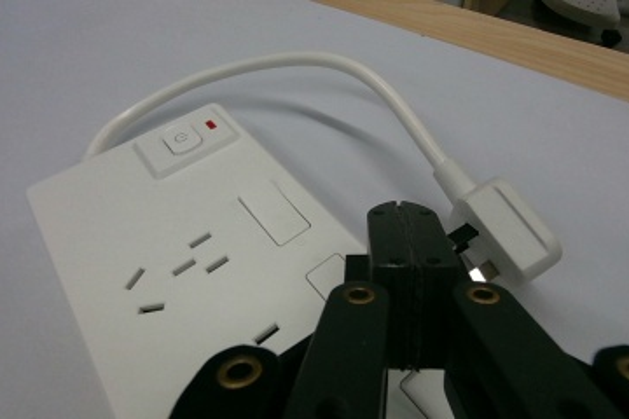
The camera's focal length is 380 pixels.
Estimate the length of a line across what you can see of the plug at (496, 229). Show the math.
Physical span ≈ 5.3 cm
Edges: (442, 164), (536, 277)
Span in pixels = √((536 − 442)² + (277 − 164)²) = 147 px
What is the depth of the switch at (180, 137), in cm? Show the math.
Physical span ≈ 1.3 cm
Edges: (166, 145), (194, 131)
Span in pixels = √((194 − 166)² + (145 − 131)²) = 31 px
Depth = focal length × physical span ÷ span in pixels = 380 × 1.3 ÷ 31 = 15.9 cm
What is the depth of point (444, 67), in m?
0.239
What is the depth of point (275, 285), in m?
0.121
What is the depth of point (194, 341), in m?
0.110
